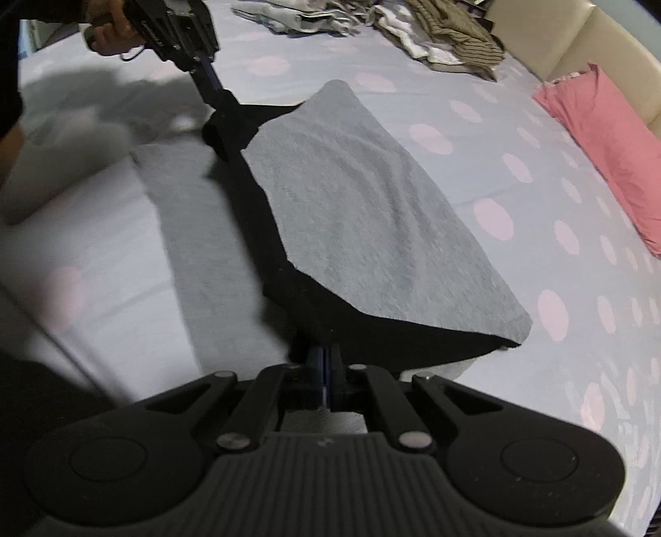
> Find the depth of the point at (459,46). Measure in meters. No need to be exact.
0.53 m
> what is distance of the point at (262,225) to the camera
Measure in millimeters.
267 mm
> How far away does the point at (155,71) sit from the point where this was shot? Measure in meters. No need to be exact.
0.37 m
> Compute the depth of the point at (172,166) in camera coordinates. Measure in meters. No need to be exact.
0.28 m
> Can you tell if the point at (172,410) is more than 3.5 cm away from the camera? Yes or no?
yes
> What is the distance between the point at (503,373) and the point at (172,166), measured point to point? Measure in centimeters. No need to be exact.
40 cm
